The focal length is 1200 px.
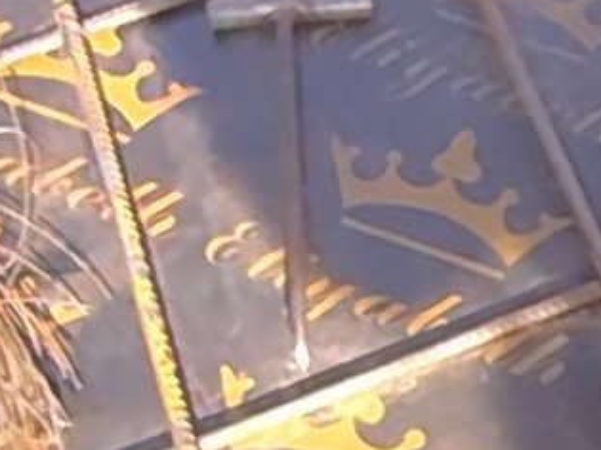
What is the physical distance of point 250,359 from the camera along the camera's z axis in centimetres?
76.2

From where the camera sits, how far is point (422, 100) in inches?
32.58

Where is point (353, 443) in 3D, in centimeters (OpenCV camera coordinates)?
(3.3, 13.3, 72.9)

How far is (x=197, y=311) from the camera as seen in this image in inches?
30.80

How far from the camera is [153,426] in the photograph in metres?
0.748

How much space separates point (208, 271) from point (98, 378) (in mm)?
97

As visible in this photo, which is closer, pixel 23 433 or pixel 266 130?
pixel 23 433

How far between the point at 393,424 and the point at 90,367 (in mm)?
194

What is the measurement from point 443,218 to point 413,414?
137 millimetres

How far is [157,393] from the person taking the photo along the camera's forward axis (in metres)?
0.750

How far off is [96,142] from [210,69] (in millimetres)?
94

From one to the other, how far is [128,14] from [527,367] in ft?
1.241

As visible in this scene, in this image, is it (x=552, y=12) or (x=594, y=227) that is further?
(x=552, y=12)

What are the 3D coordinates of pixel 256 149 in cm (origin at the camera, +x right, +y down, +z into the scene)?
(-2.9, -5.1, 82.3)

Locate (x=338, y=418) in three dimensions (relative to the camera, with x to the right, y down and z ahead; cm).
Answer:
(2.3, 11.8, 73.4)

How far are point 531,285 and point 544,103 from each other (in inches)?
5.40

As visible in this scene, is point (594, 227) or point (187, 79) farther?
point (187, 79)

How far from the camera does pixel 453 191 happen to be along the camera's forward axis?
0.798 meters

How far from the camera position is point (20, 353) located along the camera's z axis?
758 millimetres

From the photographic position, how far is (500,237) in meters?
0.779

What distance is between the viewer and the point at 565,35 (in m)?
0.842
